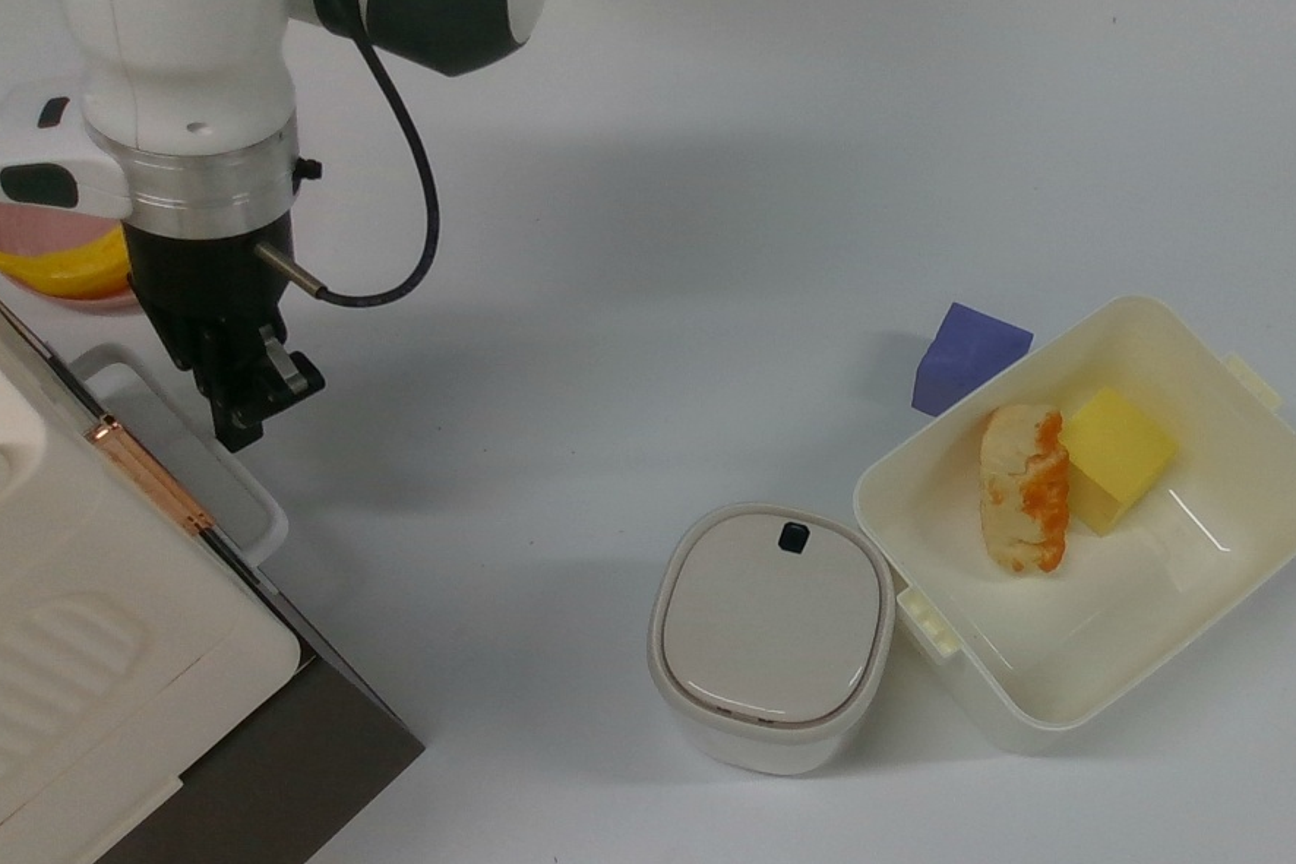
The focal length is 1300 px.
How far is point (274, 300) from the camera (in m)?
0.641
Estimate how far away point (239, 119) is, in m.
0.550
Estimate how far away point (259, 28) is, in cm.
52.8
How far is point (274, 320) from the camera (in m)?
0.648
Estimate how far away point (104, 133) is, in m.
0.547
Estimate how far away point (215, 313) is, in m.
0.623
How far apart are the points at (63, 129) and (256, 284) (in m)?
0.103
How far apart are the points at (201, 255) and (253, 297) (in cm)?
3.8
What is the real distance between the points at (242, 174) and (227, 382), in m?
0.152
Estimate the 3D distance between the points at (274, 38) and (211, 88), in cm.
3.3
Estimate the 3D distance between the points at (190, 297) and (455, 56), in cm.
17.0
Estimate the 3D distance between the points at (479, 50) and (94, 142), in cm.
16.6
